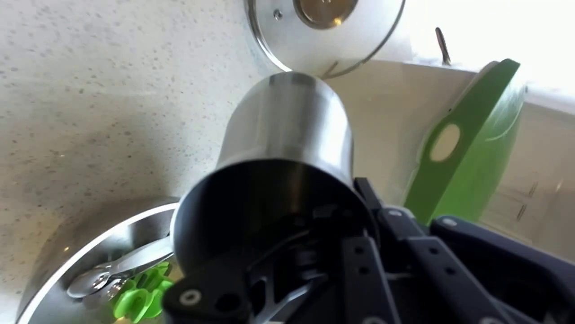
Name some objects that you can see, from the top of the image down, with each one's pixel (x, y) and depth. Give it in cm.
glass pot lid: [325, 39], 40.0 cm
green cutting board: [461, 185], 32.1 cm
stainless steel bowl: [117, 229], 22.0 cm
metal measuring spoon: [95, 279], 28.5 cm

